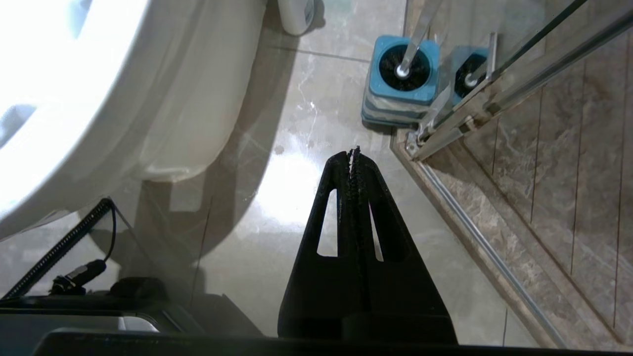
Using depth, how far is the spot at pixel x=544, y=205 from the spot at pixel x=57, y=227?
955 mm
In this picture, how far from the camera is the spot at pixel x=233, y=248?
630 mm
What is the distance between the camera and the spot at pixel x=154, y=205?
652 mm
Give me the depth of the spot at pixel x=586, y=278.
565 mm
Let me know the depth of the spot at pixel x=564, y=216.
579 mm
Measure the straight-line distance from the spot at pixel x=154, y=205 to the spot at pixel x=564, y=216.
794 mm
